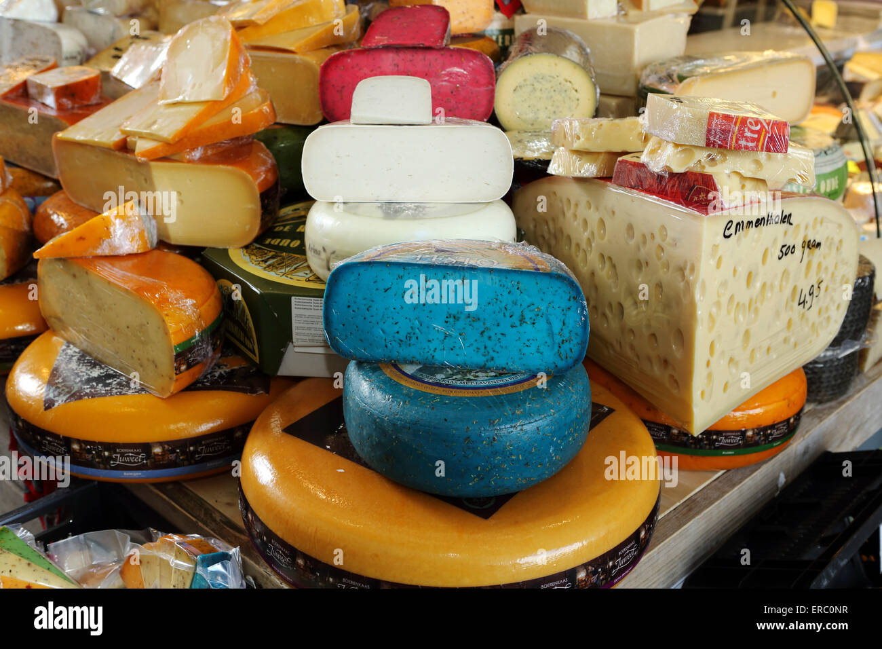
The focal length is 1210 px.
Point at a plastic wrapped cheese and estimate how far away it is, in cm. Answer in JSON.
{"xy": [545, 81], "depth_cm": 158.3}
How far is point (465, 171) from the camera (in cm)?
135.9
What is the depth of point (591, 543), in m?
1.164
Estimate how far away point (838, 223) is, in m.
1.350
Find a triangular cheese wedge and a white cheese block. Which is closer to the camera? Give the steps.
Triangular cheese wedge: at (106, 235), depth ≈ 137.6 cm
White cheese block: at (696, 288), depth ≈ 120.1 cm
Depths: 120.1 < 137.6
Closer to the camera: white cheese block
